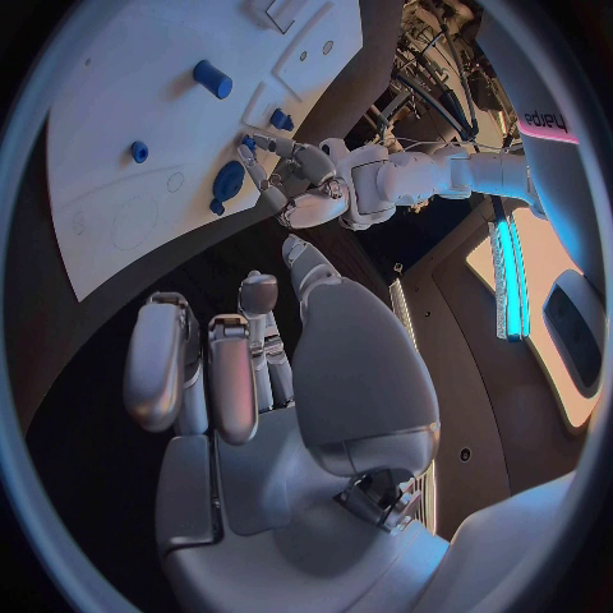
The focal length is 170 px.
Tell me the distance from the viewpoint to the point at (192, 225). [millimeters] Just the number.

243

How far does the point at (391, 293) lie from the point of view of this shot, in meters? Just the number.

2.907

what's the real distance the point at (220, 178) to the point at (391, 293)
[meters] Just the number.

3.222

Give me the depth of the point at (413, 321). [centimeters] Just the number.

222.9

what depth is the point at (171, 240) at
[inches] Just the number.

8.8

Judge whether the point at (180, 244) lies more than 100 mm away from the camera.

yes

